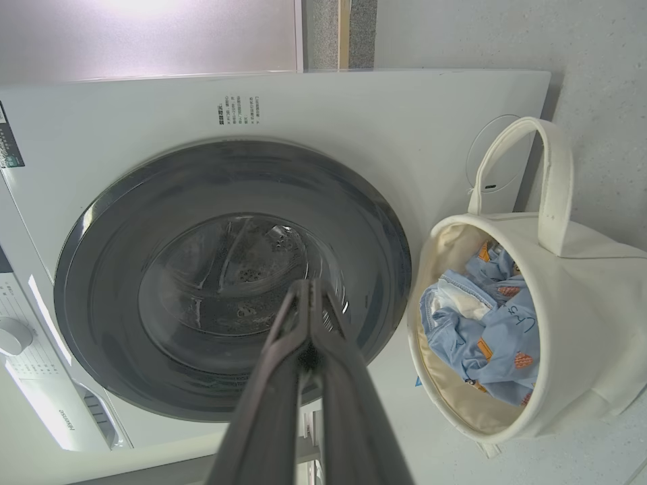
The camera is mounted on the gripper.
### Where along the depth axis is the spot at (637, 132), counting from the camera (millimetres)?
419 millimetres.

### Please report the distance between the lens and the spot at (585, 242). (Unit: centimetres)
36.1 centimetres.

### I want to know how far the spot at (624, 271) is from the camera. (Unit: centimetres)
33.9 centimetres.

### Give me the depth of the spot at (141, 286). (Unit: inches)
17.8 inches.

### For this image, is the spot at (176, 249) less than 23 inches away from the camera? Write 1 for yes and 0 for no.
1

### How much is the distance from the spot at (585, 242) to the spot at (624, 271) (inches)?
1.7 inches.

